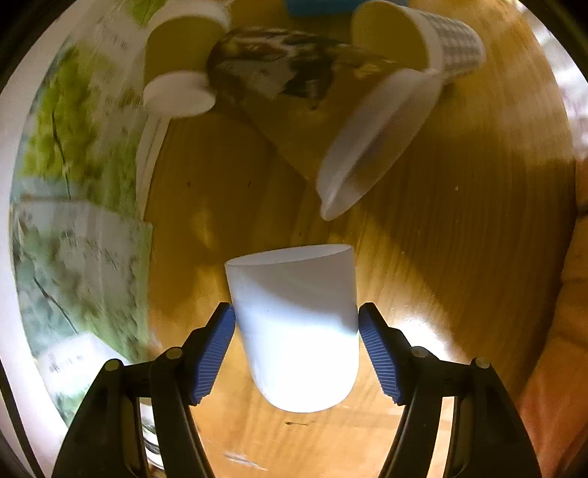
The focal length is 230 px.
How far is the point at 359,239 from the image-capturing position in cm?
14.2

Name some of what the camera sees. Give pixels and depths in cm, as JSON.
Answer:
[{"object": "counter", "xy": [463, 229], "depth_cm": 13.3}, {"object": "smooth matt white plastic cup", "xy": [294, 327], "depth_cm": 9.1}]

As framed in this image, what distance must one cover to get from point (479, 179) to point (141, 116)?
0.290 m

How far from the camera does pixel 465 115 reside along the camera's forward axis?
0.125m

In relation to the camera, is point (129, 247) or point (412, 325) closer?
point (412, 325)

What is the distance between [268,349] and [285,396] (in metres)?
0.031

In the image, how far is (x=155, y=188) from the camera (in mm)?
157

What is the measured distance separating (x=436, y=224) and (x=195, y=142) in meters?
0.183

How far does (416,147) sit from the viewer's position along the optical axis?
0.437ft

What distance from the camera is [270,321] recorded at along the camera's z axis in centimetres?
9.3

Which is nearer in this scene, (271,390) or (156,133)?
(271,390)

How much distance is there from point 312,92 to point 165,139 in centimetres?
14.4

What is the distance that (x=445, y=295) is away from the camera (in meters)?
0.137

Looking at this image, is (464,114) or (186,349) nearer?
(186,349)

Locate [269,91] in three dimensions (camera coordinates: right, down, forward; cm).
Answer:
(-1.0, -6.0, 8.0)

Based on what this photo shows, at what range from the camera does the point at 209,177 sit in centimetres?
15.1

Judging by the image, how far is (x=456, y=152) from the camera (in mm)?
129

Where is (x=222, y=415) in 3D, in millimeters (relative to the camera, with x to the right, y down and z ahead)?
(-69, 170, 166)
